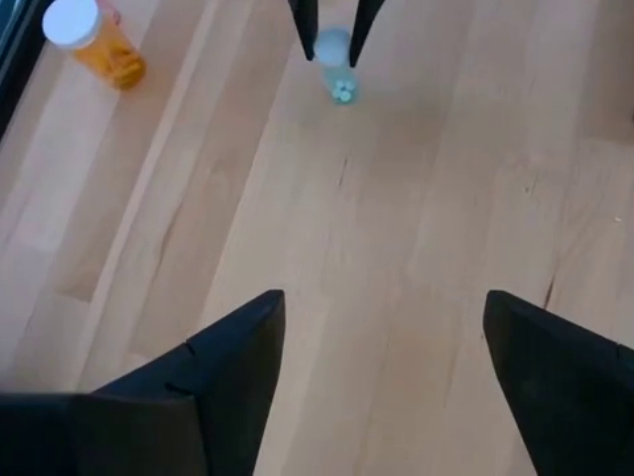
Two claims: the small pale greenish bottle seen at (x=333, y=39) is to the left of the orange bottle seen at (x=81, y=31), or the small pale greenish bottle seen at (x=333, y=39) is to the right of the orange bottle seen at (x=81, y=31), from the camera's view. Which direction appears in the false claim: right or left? left
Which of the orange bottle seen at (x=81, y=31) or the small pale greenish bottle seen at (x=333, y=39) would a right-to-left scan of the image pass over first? the small pale greenish bottle
